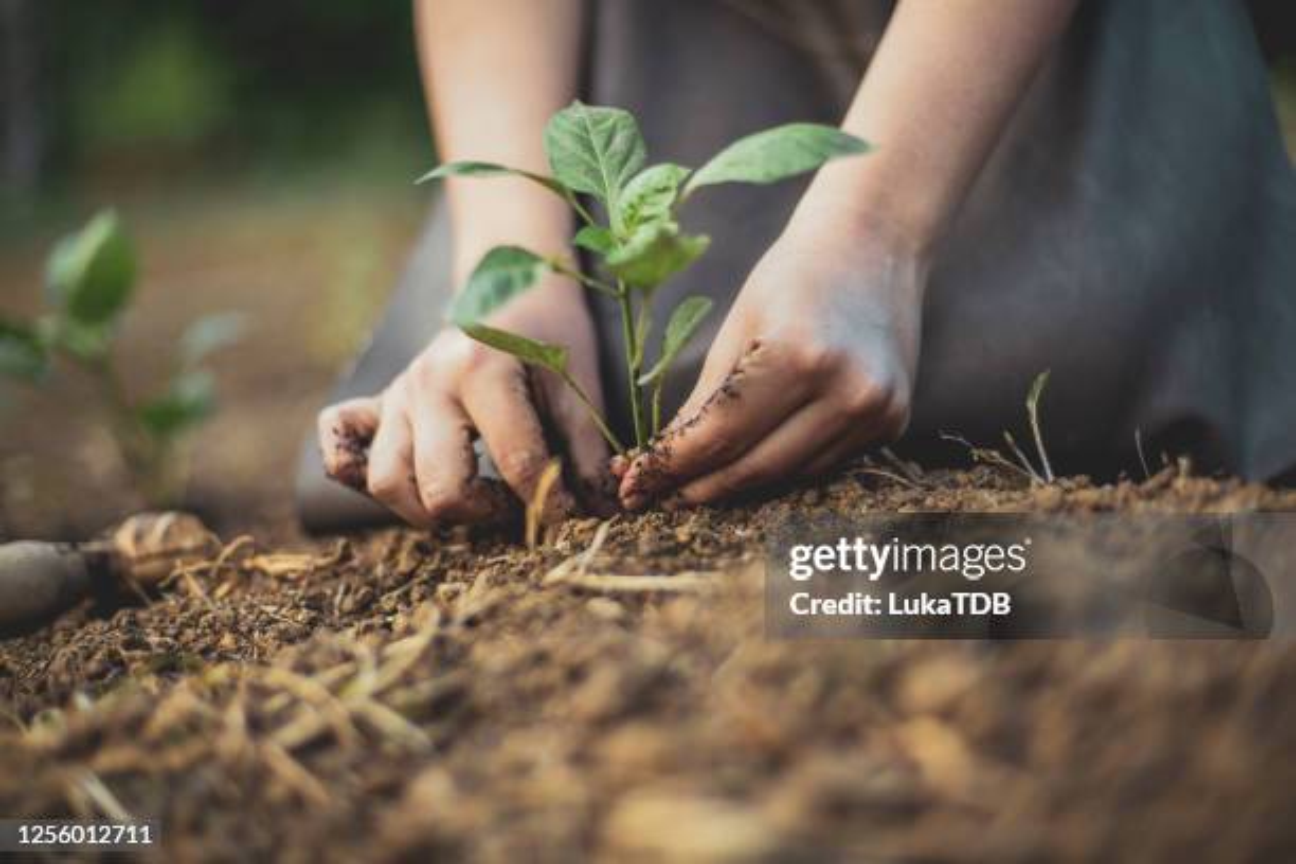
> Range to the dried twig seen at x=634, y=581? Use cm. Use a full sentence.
The range from the camera to the dried twig seen at x=634, y=581 is 48.0 cm.
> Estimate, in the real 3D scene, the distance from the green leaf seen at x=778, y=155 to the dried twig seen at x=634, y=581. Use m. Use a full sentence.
The distance separating the green leaf seen at x=778, y=155 and the dried twig seen at x=634, y=581 is roughly 0.159 m.
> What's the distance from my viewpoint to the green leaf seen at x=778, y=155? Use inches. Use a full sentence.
Along the camera's viewing axis, the green leaf seen at x=778, y=155 is 18.3 in out.
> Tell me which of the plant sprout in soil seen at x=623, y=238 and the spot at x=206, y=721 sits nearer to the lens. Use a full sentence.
Between the plant sprout in soil seen at x=623, y=238 and the spot at x=206, y=721, the one closer to the camera is the spot at x=206, y=721.
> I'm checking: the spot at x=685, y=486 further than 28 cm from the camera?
Yes.
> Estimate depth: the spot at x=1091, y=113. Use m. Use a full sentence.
Seen from the camera, the spot at x=1091, y=113 lies at a depth of 0.658 m.
